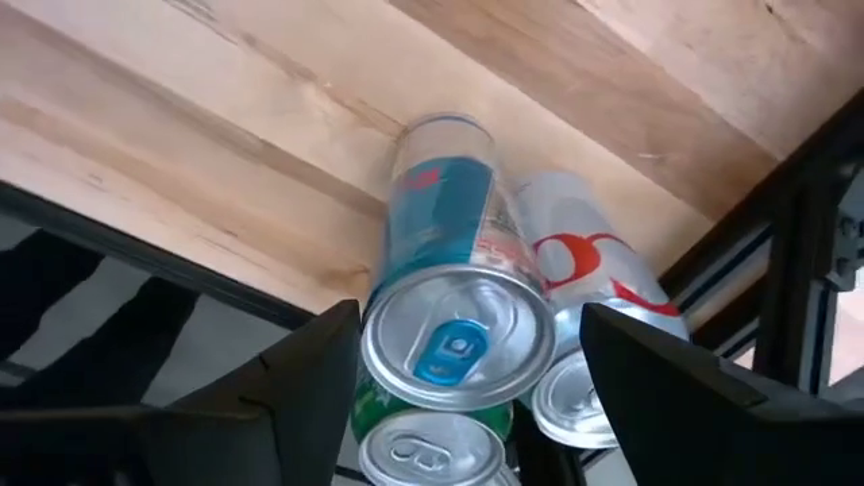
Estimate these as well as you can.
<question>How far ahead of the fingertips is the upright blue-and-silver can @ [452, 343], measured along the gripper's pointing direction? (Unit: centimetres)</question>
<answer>1.0 cm</answer>
